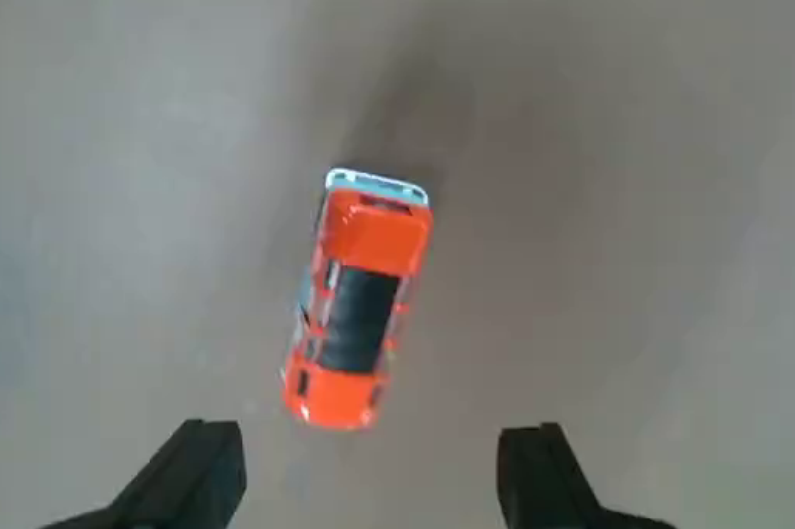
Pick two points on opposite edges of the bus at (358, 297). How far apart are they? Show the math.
Real size ≈ 12.2 cm
Endpoints: (331, 427), (384, 177)
Size in the image = √((384 − 331)² + (427 − 177)²) = 256 px
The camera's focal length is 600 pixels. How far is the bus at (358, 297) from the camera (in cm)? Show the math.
Distance from the camera = focal length × real size ÷ size in the image = 600 × 12.2 ÷ 256 = 28.6 cm
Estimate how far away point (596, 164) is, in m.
0.32
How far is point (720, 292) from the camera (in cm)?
35.4
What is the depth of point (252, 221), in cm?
29.7
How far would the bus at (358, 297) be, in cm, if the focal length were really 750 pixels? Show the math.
Distance from the camera = focal length × real size ÷ size in the image = 750 × 12.2 ÷ 256 = 35.7 cm
